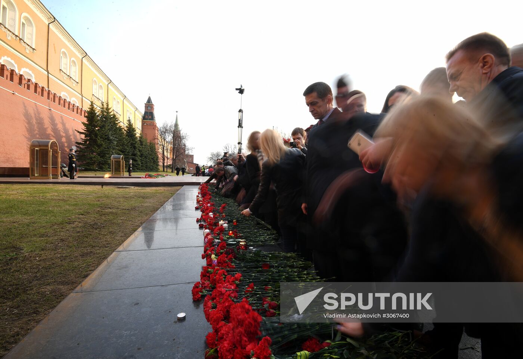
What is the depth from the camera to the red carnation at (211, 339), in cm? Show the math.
Edges: (211, 331), (211, 348)
True size across the view ~ 9.5 cm
Size in the image = 348 - 331 = 17 px
Focal length ~ 280 px
Distance from the camera = focal length * true size / size in the image = 280 * 9.5 / 17 = 156.5 cm
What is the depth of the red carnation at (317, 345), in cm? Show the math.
Edges: (301, 347), (330, 343)
True size across the view ~ 15.3 cm
Size in the image = sqrt((330 - 301)**2 + (347 - 343)**2) = 29 px
Distance from the camera = focal length * true size / size in the image = 280 * 15.3 / 29 = 147.7 cm
